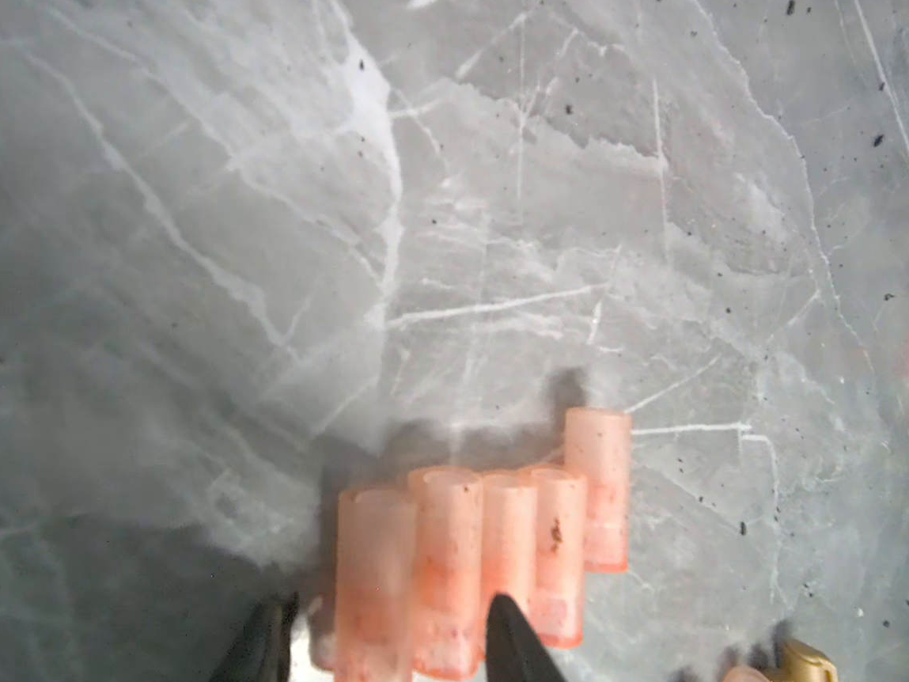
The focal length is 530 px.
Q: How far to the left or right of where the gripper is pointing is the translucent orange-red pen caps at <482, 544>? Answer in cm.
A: right by 1.8 centimeters
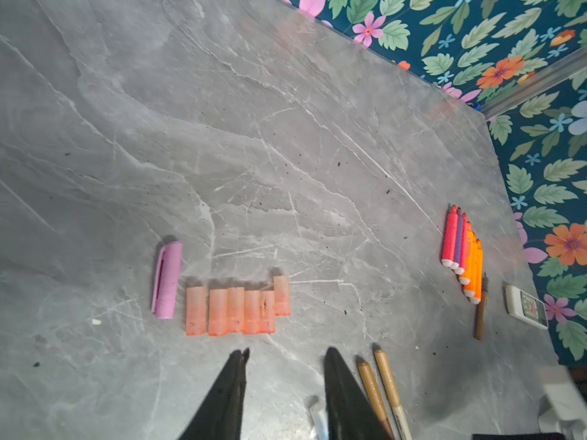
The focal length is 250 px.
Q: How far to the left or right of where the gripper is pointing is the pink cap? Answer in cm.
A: left by 9.8 centimeters
